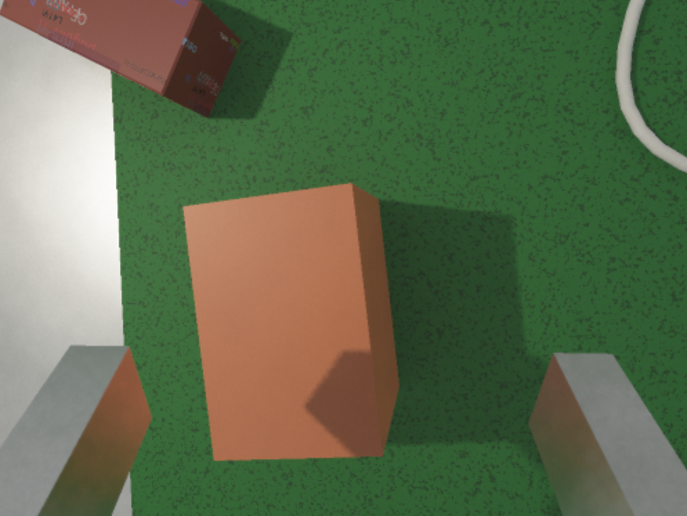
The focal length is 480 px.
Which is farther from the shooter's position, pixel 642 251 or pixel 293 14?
pixel 293 14

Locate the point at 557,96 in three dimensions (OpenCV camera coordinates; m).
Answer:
(0.084, -0.063, 0.187)

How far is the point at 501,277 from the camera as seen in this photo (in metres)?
0.194

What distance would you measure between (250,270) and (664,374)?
0.162 m

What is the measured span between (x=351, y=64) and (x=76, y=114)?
13.4cm

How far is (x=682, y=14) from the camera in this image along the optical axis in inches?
6.98

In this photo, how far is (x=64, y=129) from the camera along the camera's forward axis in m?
0.229

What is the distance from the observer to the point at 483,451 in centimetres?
19.9

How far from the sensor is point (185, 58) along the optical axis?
0.592 ft

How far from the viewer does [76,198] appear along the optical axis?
23.0 centimetres

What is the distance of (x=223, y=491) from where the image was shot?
8.75 inches

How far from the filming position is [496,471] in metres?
0.198

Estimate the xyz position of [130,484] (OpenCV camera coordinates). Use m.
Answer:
(-0.103, 0.110, 0.231)

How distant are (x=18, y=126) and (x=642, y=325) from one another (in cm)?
29.4

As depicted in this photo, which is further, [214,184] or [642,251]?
[214,184]

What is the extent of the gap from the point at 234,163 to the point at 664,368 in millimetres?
194
